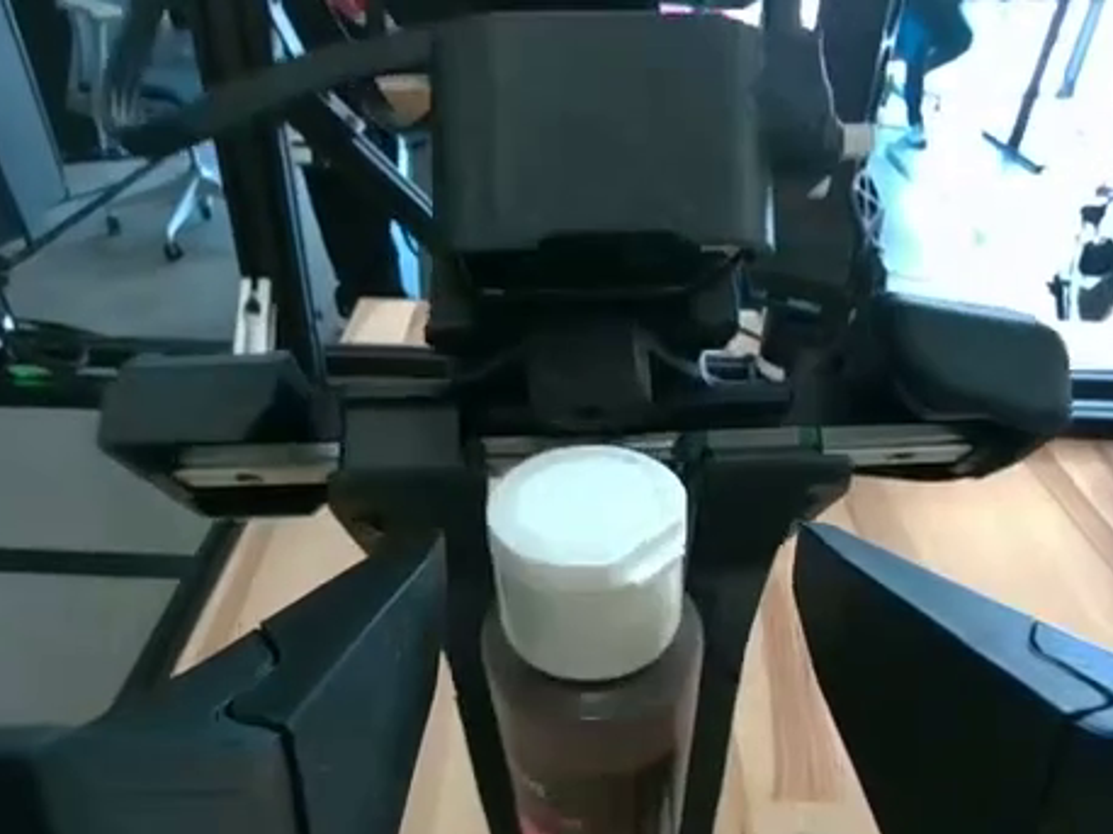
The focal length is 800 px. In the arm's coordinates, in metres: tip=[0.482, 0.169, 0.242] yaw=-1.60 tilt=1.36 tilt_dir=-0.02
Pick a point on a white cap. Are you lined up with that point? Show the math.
White cap: at (586, 558)
Going straight down, the gripper lands at: (643, 562)
Error right in the image ≈ -0.008 m
Error up in the image ≈ -0.008 m
Image right, in the arm's axes = (cos(yaw), sin(yaw)) = (cos(-1.60), sin(-1.60)) = (-0.029, -1.000)
Image up, in the arm's axes = (-sin(yaw), cos(yaw)) = (1.000, -0.029)
Move = error right * image right + error up * image up = -0.008 * (-0.029, -1.000) + (-0.008) * (1.000, -0.029) = (-0.008, 0.008) m
New position = tip + move = (0.482, 0.169) + (-0.008, 0.008) = (0.474, 0.177) m
Distance to move = sqrt((-0.008)^2 + 0.008^2) = 0.011 m
Lined up (within 0.02 m)? 0.011 < 0.02, so yes
